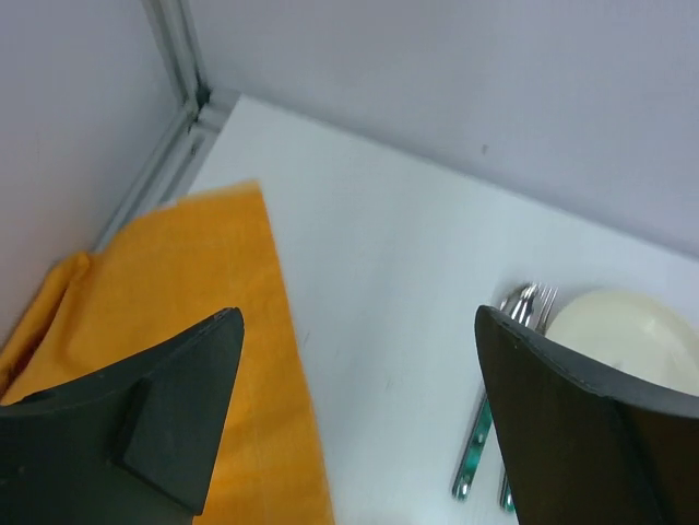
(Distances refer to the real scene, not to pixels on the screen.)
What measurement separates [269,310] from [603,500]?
35.7cm

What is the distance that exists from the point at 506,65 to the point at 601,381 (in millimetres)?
353

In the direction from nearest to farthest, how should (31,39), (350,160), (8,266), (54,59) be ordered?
(31,39) < (54,59) < (8,266) < (350,160)

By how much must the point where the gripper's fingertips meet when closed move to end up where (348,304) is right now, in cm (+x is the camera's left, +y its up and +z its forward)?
(0.7, -2.1, 27.1)

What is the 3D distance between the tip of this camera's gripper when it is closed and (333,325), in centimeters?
26.5

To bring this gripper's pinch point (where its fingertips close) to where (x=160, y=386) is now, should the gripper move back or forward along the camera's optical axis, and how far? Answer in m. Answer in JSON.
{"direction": "back", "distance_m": 0.060}

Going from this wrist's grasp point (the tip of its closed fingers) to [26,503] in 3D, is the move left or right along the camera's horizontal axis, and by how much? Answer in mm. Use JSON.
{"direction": "left", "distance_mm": 46}

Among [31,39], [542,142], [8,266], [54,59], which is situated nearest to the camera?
[31,39]

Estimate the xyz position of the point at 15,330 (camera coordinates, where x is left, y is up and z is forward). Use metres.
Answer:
(0.298, -0.059, 0.370)

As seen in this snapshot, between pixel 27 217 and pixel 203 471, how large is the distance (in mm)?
332

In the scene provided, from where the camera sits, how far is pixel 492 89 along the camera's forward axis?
39.2cm

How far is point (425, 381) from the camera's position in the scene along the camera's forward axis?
40.3 centimetres

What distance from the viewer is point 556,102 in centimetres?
38.2

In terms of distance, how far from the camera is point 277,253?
429mm

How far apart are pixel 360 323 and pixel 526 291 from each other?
18.0 centimetres

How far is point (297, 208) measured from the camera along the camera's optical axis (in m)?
0.451

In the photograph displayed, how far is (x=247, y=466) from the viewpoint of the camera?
1.163ft

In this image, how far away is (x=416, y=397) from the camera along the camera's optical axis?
0.396 metres

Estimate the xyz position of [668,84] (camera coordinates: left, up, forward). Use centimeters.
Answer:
(-25.0, 14.2, 33.6)

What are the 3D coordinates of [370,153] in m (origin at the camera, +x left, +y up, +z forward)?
(-0.018, 0.126, 0.490)

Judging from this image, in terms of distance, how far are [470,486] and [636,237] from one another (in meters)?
0.349

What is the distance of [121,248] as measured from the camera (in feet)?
1.362

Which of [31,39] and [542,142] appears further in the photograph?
[542,142]

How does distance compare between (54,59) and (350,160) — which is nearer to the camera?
(54,59)

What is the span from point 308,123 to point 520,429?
448 millimetres

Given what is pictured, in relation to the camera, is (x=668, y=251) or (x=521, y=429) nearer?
(x=521, y=429)

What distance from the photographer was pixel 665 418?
0.184ft
